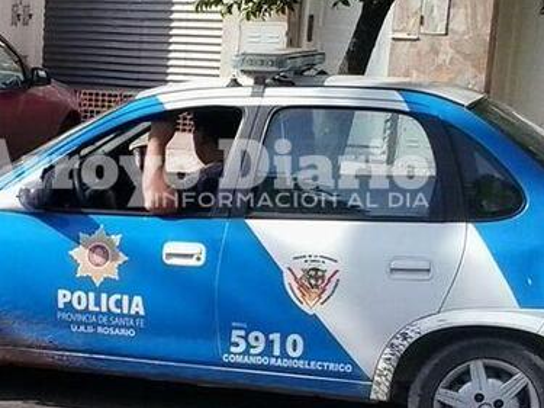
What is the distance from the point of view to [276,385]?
4444 mm

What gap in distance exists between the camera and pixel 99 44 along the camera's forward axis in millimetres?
12470

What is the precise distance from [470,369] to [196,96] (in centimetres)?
165

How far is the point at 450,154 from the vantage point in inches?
169

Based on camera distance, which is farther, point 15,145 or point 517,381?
point 15,145

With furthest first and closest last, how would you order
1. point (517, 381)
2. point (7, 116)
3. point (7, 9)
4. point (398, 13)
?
point (7, 9) → point (398, 13) → point (7, 116) → point (517, 381)

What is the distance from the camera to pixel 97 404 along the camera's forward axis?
4.95 metres

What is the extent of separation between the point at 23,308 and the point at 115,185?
2.25 feet

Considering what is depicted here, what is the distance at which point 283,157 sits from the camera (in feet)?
14.6

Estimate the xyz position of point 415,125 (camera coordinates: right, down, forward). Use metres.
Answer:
(0.60, -0.33, 4.39)

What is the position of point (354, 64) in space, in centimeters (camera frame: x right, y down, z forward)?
(53, -90, 673)

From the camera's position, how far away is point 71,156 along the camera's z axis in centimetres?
463

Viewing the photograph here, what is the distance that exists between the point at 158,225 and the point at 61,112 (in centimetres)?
465

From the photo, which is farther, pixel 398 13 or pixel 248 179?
pixel 398 13

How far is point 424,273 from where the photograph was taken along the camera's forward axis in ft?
13.8

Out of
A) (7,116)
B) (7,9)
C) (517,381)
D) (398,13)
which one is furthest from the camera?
(7,9)

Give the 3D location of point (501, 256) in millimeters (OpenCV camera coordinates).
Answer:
(897, 204, 4148)

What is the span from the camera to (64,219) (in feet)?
14.9

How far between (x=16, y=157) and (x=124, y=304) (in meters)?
3.94

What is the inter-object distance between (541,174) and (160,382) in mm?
2181

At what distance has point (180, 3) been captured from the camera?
1189 centimetres

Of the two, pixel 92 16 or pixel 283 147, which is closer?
pixel 283 147

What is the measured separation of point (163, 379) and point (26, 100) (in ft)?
13.8
